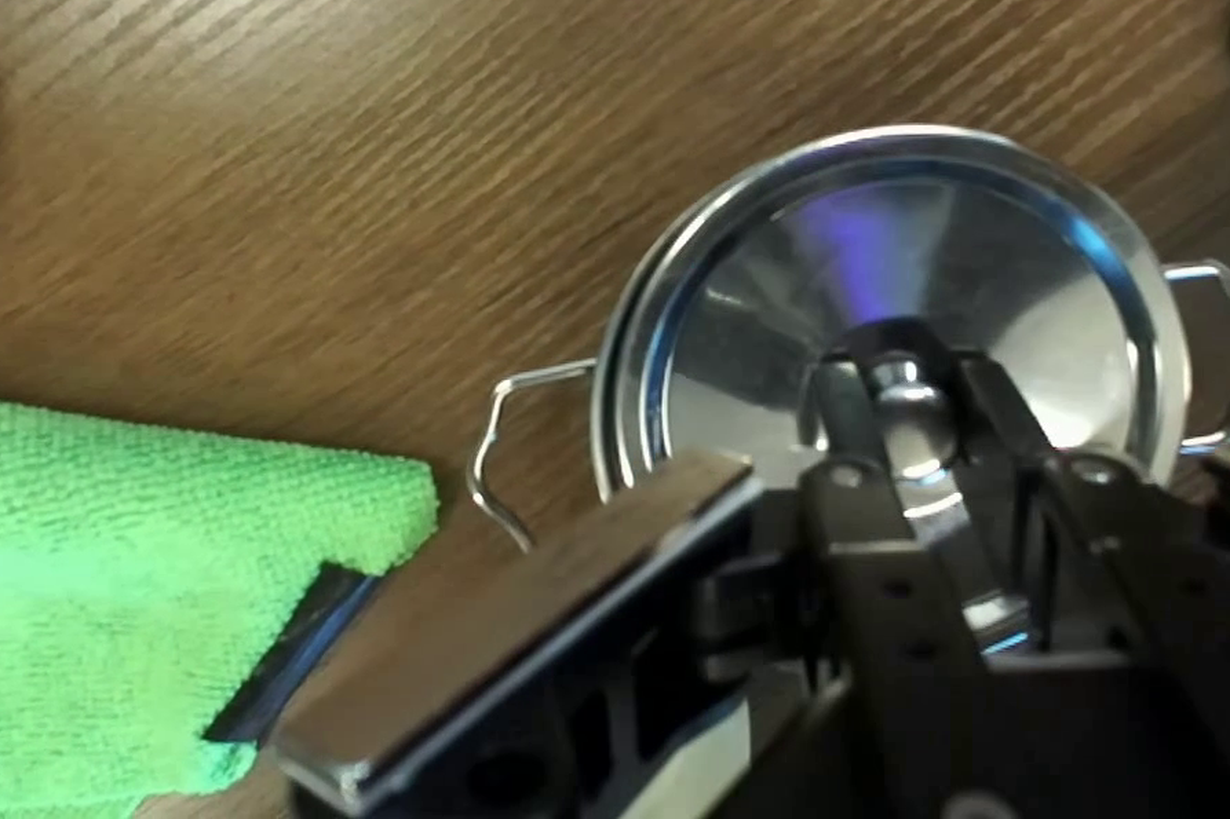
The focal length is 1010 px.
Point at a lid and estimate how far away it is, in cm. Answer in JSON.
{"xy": [901, 222], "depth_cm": 17.6}
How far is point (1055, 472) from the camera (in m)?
0.13
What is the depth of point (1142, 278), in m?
0.18
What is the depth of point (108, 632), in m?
0.22
